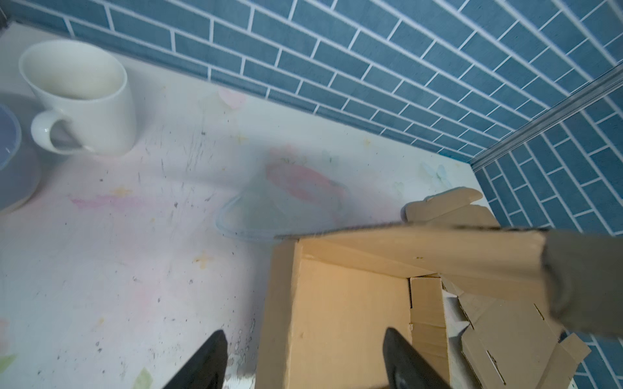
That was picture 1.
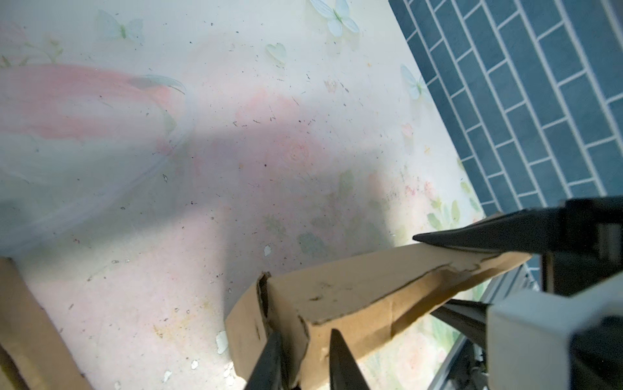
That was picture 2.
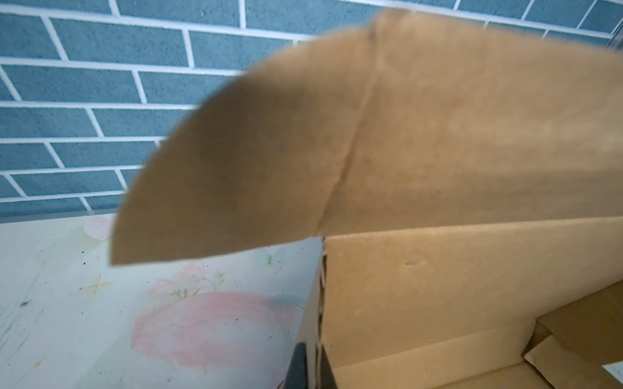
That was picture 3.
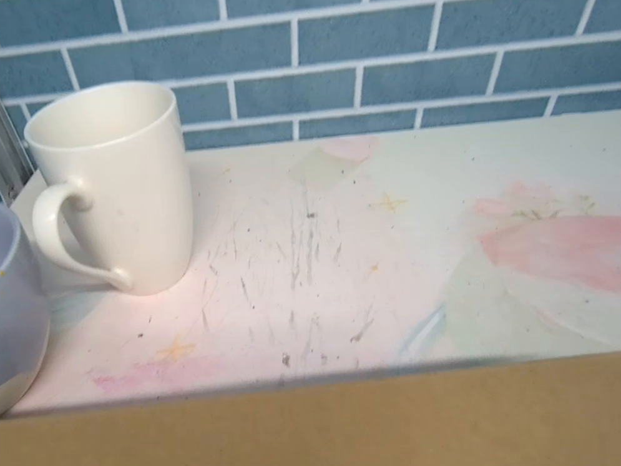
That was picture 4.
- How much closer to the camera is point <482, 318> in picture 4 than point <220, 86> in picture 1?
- 18.7 centimeters.
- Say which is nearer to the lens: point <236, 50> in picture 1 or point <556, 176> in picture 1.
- Point <236, 50> in picture 1.
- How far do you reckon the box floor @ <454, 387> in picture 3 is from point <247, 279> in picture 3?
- 24.8 centimeters.
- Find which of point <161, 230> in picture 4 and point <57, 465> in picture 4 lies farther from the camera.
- Point <161, 230> in picture 4.
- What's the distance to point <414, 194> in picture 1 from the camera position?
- 55.6 centimeters.
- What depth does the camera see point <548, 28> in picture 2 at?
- 42.0 centimeters.
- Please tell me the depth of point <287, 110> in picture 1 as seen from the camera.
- 49.2 centimeters.
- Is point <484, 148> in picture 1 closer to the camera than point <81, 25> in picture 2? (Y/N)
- N.
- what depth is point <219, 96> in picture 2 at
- 28.8 centimeters.
